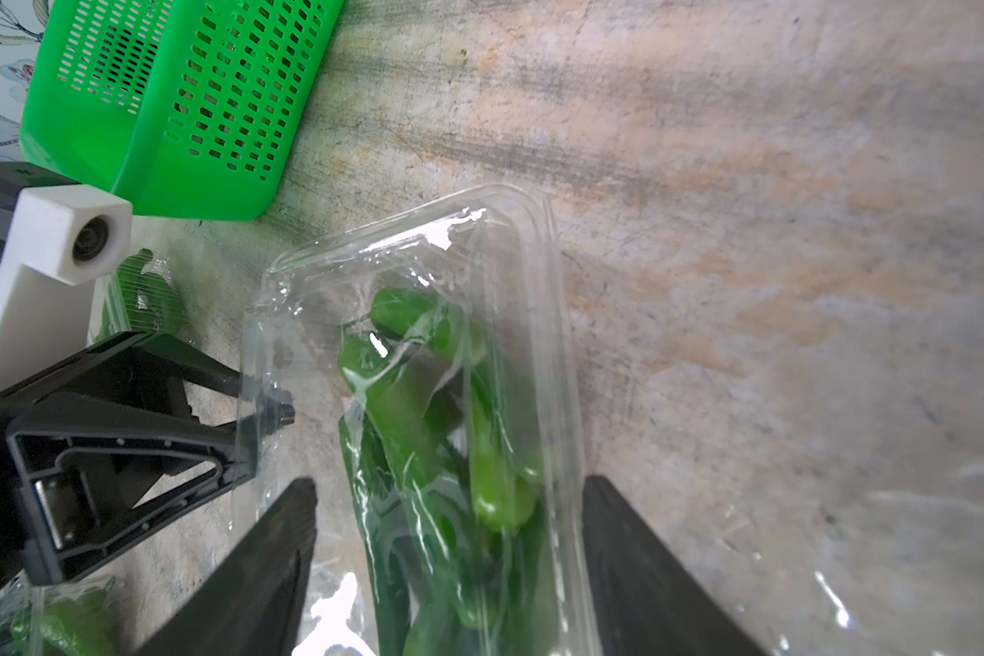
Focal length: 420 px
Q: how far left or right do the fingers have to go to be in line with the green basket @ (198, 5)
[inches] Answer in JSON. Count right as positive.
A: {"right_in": -4.9}
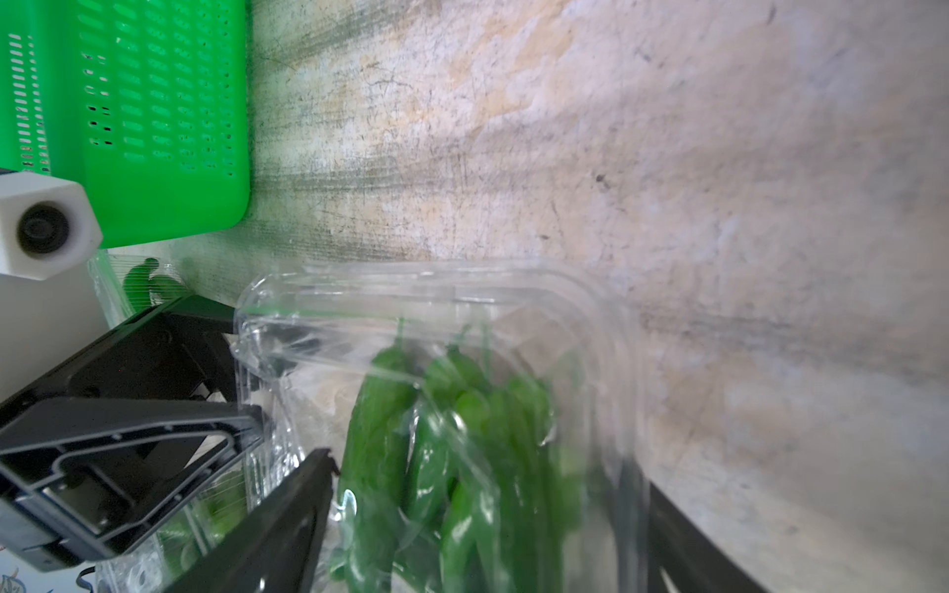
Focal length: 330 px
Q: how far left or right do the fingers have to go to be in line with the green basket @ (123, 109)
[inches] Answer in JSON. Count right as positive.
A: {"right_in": -6.6}
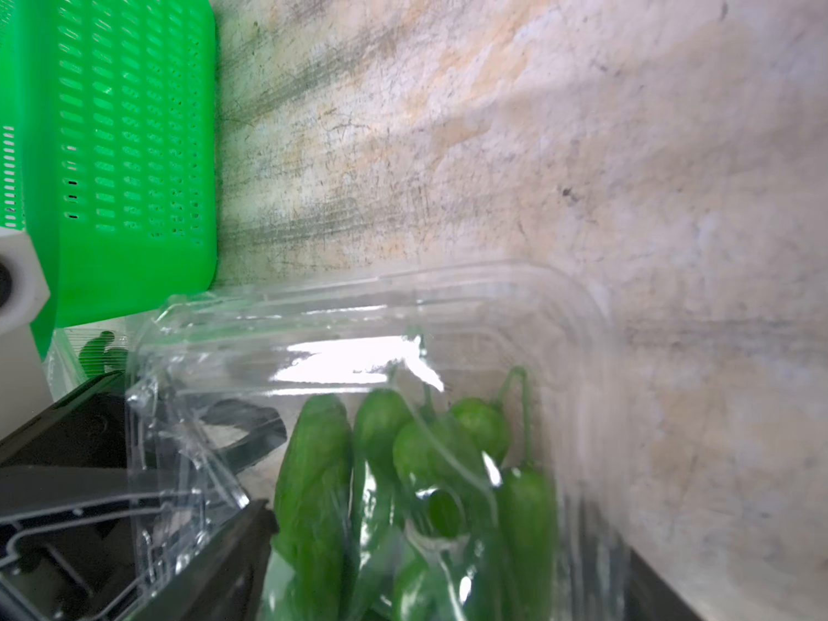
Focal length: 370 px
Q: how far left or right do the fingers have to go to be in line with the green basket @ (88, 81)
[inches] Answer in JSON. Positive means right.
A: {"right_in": -6.4}
